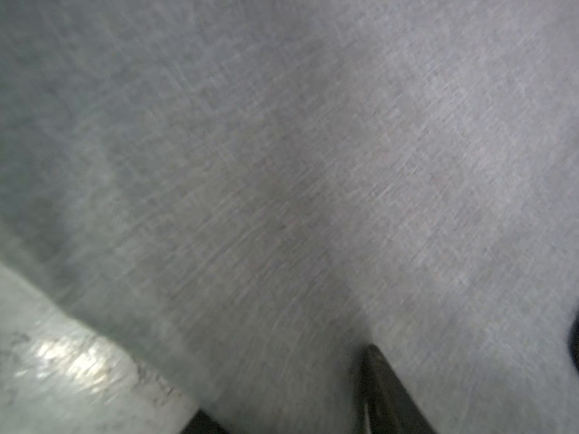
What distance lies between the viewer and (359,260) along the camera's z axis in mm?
95

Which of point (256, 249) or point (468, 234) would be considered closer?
point (256, 249)

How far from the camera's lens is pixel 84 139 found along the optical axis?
0.234ft

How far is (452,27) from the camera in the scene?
0.109 metres

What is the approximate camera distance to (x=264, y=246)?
0.276 ft

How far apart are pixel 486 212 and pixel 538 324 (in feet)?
0.207

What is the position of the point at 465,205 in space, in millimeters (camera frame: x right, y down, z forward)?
(83, -5, 110)

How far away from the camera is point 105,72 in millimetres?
73

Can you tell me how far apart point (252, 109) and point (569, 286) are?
0.188m

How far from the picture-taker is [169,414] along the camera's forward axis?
9.1 cm

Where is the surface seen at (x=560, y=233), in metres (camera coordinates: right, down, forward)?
(0.151, 0.008, 0.127)

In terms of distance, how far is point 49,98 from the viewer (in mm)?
70

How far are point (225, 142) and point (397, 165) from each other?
0.069 meters

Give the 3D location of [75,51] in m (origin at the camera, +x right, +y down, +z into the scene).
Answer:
(-0.060, -0.043, 0.071)

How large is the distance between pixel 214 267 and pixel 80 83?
0.062 metres

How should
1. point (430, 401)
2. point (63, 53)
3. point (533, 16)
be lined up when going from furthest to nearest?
1. point (533, 16)
2. point (430, 401)
3. point (63, 53)

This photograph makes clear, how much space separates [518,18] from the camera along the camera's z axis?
121mm

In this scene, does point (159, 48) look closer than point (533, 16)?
Yes

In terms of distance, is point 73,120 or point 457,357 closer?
point 73,120

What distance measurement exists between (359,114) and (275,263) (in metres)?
0.064

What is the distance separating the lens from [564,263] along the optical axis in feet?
0.415

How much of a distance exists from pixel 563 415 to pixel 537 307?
4.8cm

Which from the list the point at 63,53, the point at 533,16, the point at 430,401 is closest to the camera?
the point at 63,53
